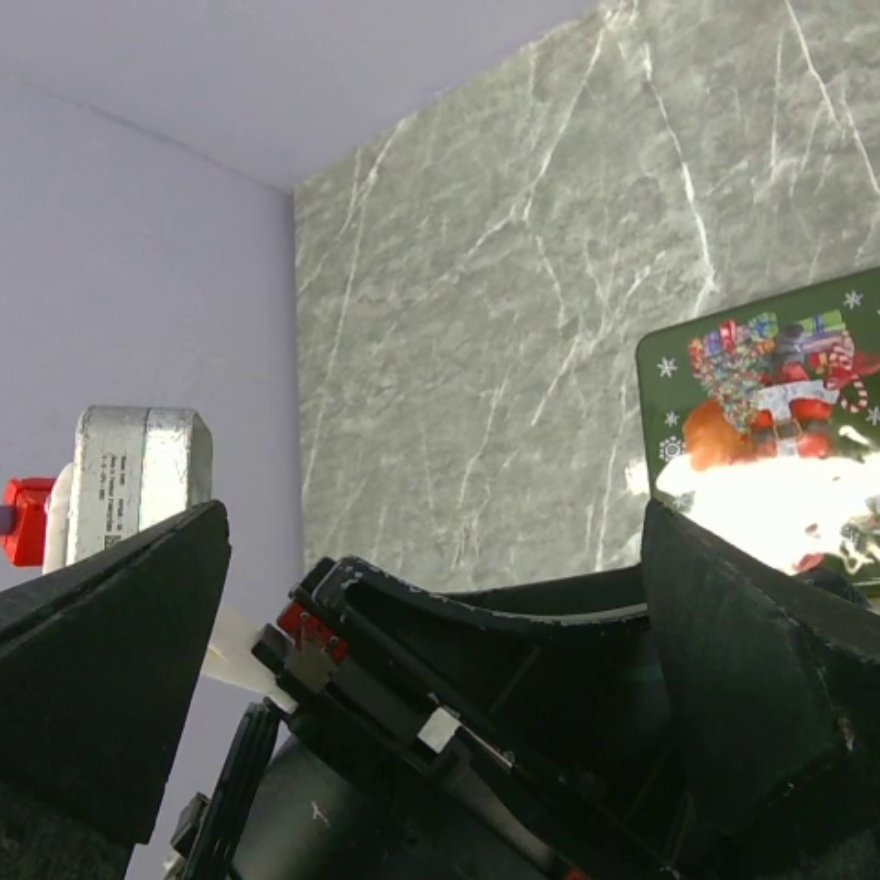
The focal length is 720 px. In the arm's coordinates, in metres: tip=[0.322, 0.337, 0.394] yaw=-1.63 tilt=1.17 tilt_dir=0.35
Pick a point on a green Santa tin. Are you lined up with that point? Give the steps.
Green Santa tin: at (814, 422)
Where the gripper would land, going straight down: (854, 528)
Offset right in the picture: about -0.016 m
Offset up in the picture: about 0.057 m
Picture right, in the arm's axes = (cos(yaw), sin(yaw)) = (cos(-1.63), sin(-1.63)) = (-0.059, -0.998)
Picture up, in the arm's axes = (-sin(yaw), cos(yaw)) = (0.998, -0.059)
Move = offset right * picture right + offset up * picture up = -0.016 * (-0.059, -0.998) + 0.057 * (0.998, -0.059) = (0.058, 0.013) m
Target = tip + move = (0.322, 0.337) + (0.058, 0.013) = (0.380, 0.350) m
Distance to move = sqrt(0.058^2 + 0.013^2) = 0.059 m
Lined up (within 0.02 m)? 0.059 >= 0.02, so no
